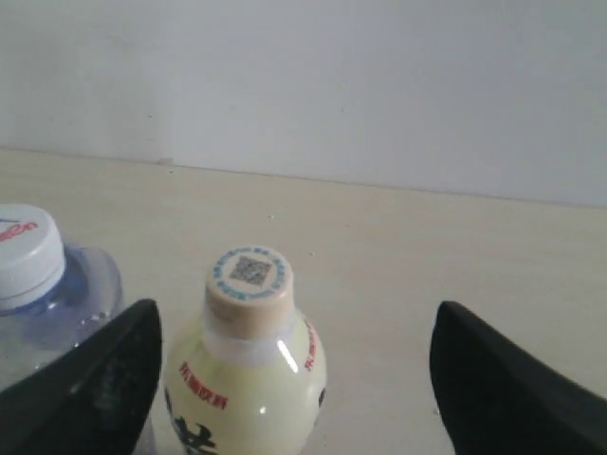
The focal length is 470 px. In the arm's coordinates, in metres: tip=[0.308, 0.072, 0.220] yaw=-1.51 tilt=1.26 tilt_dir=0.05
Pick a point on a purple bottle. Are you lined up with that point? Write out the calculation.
Purple bottle: pixel (37, 275)
Where the gripper would land, going straight down: below the image
Error right in the image ≈ -0.080 m
Error up in the image ≈ 0.026 m
Image right, in the arm's axes = (cos(yaw), sin(yaw)) = (cos(-1.51), sin(-1.51)) = (0.061, -0.998)
Image up, in the arm's axes = (-sin(yaw), cos(yaw)) = (0.998, 0.061)
Move = error right * image right + error up * image up = -0.080 * (0.061, -0.998) + 0.026 * (0.998, 0.061) = (0.021, 0.081) m
Goal = tip + move = (0.308, 0.072) + (0.021, 0.081) = (0.329, 0.153) m
Length of the move = sqrt(0.021^2 + 0.081^2) = 0.084 m
Lined up (within 0.02 m)? 0.084 >= 0.02, so no
